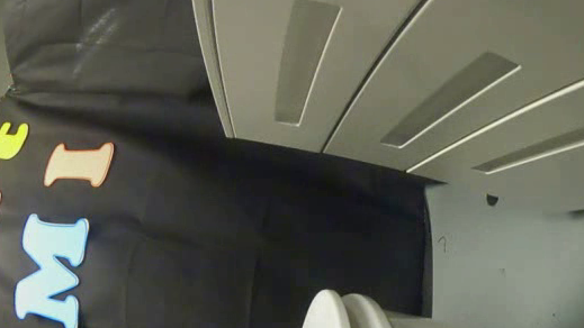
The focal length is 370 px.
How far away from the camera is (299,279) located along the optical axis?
3.347ft

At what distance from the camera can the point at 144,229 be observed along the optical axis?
105.5 cm

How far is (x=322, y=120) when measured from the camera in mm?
382

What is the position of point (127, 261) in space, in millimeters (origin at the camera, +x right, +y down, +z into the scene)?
(-512, 280, 1011)

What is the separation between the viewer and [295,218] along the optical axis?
3.631 ft

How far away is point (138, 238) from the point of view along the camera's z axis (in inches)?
41.03

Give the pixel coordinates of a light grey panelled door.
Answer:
(420,69)

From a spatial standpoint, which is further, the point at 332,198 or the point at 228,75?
the point at 332,198

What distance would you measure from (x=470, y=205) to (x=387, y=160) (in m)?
0.501

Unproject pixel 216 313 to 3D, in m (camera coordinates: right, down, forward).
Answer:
(-0.235, 0.458, 0.955)

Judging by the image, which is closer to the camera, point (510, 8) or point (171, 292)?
point (510, 8)

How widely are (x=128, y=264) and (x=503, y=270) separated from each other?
101.1 cm

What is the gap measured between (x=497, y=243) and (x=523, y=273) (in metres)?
0.117

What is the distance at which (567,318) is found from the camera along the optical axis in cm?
41.6

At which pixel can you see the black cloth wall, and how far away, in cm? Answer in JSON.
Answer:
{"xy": [207, 306], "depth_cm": 96.3}

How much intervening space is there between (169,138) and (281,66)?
0.985m

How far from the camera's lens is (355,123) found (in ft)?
1.206

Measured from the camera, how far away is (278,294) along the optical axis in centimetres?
99.2

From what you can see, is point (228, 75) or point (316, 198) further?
point (316, 198)
